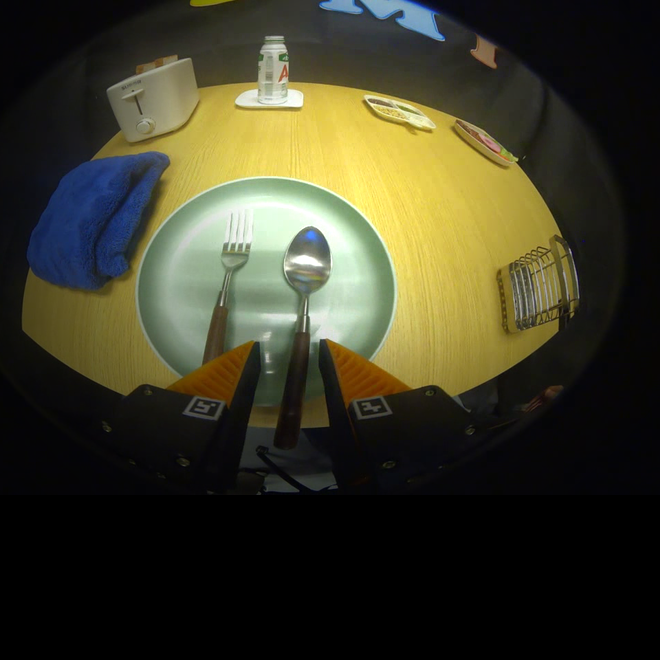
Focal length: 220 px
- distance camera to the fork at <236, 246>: 7.0 inches.
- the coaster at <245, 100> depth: 13.0 inches.
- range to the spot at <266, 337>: 6.0 inches.
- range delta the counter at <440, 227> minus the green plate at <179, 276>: 3.7 inches.
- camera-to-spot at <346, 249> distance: 7.8 inches.
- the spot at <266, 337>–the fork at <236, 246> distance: 3.6 inches.
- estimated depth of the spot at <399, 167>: 11.6 inches.
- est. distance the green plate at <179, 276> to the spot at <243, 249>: 2.5 inches.
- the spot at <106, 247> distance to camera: 4.7 inches.
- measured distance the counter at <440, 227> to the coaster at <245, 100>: 17.4 inches.
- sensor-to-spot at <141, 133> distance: 8.4 inches.
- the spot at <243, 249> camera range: 7.0 inches.
